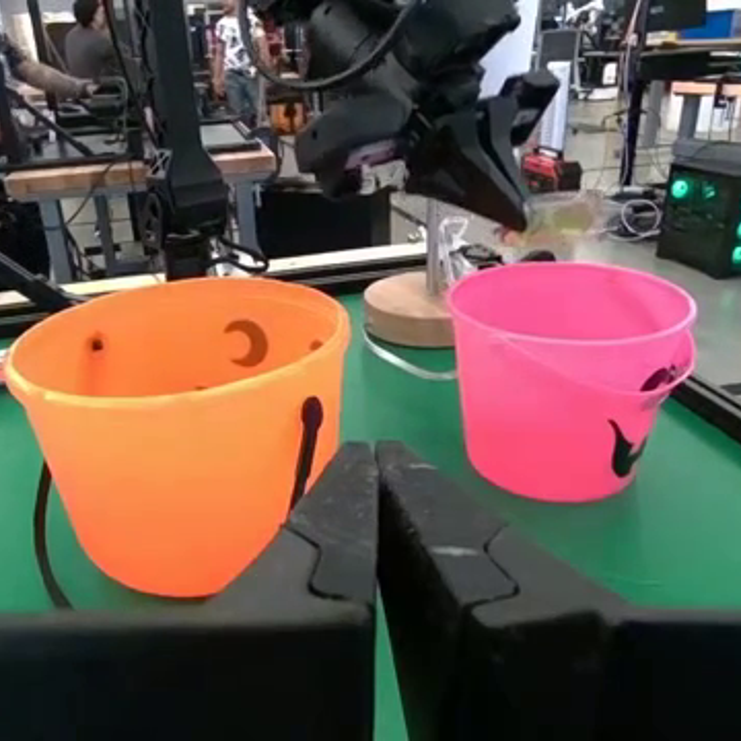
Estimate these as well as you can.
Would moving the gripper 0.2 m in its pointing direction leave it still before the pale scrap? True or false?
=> True.
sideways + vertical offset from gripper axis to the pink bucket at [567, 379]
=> It's 0.132 m right and 0.080 m down in the gripper's frame.
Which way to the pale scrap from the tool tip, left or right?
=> I'm going with right.
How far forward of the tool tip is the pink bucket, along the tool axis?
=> The pink bucket is 0.243 m ahead.
